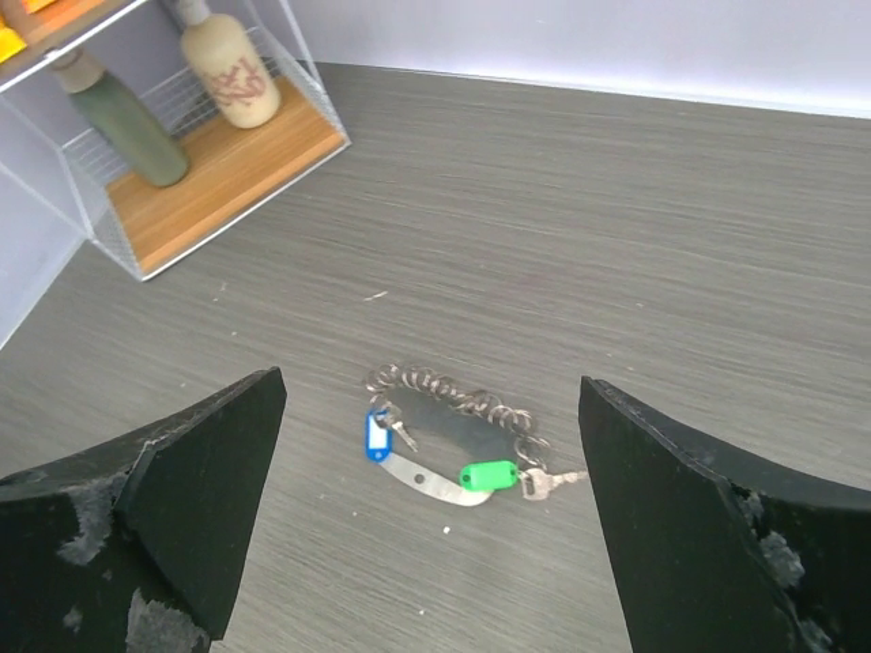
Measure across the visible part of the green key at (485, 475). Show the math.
True size ≈ 4.7 cm
Edges: (460, 475), (517, 475)
Apparent size = 517 − 460 = 57 px
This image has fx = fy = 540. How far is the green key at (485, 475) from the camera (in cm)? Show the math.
Depth = focal length × true size ÷ apparent size = 540 × 4.7 ÷ 57 = 44.5 cm
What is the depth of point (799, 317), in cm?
44.3
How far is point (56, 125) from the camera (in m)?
0.675
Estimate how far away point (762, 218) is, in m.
0.492
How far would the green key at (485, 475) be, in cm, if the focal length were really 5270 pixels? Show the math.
Depth = focal length × true size ÷ apparent size = 5270 × 4.7 ÷ 57 = 434.5 cm
